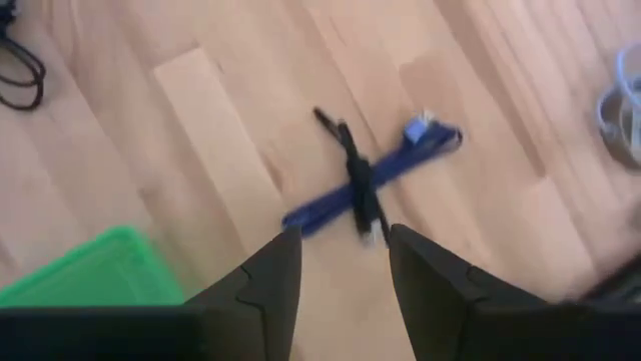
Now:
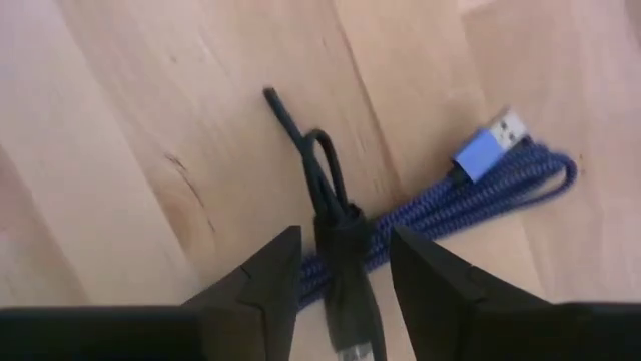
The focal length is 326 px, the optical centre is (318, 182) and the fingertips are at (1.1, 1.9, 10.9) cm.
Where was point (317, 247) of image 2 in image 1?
[347, 175]
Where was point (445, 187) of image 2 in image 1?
[401, 147]
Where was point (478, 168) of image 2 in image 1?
[416, 137]
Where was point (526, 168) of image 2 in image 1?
[438, 134]
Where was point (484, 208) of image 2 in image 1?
[422, 155]
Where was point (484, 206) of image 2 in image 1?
[422, 154]
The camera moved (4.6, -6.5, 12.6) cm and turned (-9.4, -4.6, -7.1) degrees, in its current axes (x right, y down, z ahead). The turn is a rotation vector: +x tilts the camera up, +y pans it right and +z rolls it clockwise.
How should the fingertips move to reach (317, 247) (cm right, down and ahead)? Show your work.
Same point in image 1: (347, 175)
Lens distortion: small
Without the rotation = (347, 175) rotated by (9.4, 4.6, 7.1) degrees = (378, 126)
Shift in y = 126 - 247 = -121 px
Pixels from centre = 126 - 182 = -56 px
Depth = (focal length * move down - pixels from centre * move ahead) / shift = (326 * (-6.5) - (-56) * 12.6) / (-121) = (-2119 - (-705.6)) / (-121) = -1413.4 / (-121) = 11.7 cm
Right of the camera = (x - centre x) * depth / focal length = (317 - 318) * 11.7 / 326 = 0.0 cm
Down from the camera = (y - centre y) * depth / focal length = (247 - 182) * 11.7 / 326 = 2.3 cm
From the fingertips = (right, down, depth) - fingertips = (0.0, 2.3, 11.7) - (1.1, 1.9, 10.9) = (-1.1, 0.4, 0.8) cm
Between the fingers? maybe
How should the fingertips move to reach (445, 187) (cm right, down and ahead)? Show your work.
Same point in image 1: (401, 147)
Lens distortion: small
Without the rotation = (401, 147) rotated by (9.4, 4.6, 7.1) degrees = (440, 103)
Shift in y = 103 - 187 = -84 px
Pixels from centre = 103 - 182 = -79 px
Depth = (focal length * move down - pixels from centre * move ahead) / shift = (326 * (-6.5) - (-79) * 12.6) / (-84) = (-2119 - (-995.4)) / (-84) = -1123.6 / (-84) = 13.4 cm
Right of the camera = (x - centre x) * depth / focal length = (445 - 318) * 13.4 / 326 = 5.2 cm
Down from the camera = (y - centre y) * depth / focal length = (187 - 182) * 13.4 / 326 = 0.2 cm
From the fingertips = (right, down, depth) - fingertips = (5.2, 0.2, 13.4) - (1.1, 1.9, 10.9) = (4.1, -1.7, 2.5) cm
Between the fingers? no
